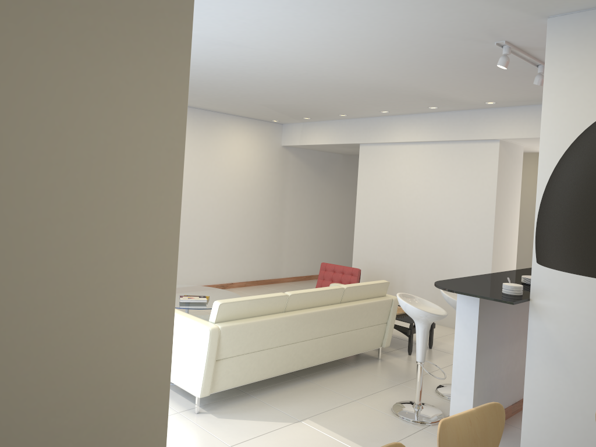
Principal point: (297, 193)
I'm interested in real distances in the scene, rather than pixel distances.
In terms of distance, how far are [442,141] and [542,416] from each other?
4901 millimetres

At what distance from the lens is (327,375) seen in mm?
5285

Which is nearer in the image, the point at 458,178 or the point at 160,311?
the point at 160,311

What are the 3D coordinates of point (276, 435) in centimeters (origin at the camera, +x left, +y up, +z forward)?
(17, -184, 391)

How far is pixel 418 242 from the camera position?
26.4 ft

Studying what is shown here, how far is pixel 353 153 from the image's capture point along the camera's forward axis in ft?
36.7

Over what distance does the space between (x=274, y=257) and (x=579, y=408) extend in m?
7.30

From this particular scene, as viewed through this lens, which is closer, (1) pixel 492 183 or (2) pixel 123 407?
(2) pixel 123 407

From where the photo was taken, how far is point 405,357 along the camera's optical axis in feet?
19.8

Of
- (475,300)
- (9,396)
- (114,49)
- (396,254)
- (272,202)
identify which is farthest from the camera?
(272,202)

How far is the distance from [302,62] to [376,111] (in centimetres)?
299

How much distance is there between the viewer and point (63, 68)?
1.74m

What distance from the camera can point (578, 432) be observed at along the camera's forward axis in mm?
3364

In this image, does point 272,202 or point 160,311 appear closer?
point 160,311

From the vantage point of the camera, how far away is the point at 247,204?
32.0 ft

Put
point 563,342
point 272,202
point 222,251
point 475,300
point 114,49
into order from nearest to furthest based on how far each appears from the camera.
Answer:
point 114,49 → point 563,342 → point 475,300 → point 222,251 → point 272,202

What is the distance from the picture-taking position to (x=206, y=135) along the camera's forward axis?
9.05 meters

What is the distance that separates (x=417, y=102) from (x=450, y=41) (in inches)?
110

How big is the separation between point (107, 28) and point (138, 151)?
451mm

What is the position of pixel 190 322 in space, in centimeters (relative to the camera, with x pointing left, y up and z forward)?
(89, -107, 427)

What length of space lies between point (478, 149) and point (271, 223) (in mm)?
4361

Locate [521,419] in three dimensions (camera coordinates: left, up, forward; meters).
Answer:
(-1.95, -1.97, 4.49)

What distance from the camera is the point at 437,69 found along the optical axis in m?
5.26
